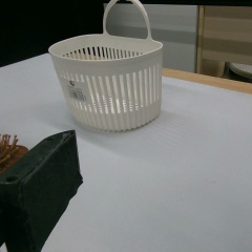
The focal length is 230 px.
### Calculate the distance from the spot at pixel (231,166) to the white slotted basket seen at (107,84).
Roughly 16.6 centimetres.

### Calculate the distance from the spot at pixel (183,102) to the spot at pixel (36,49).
Roughly 142.1 centimetres.

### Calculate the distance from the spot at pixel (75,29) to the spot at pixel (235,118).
Roughly 152.5 centimetres.

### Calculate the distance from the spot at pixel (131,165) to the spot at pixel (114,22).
Roughly 168.8 centimetres.

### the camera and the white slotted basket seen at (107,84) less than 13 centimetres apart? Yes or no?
No.

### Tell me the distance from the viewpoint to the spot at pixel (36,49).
Roughly 154.2 centimetres.

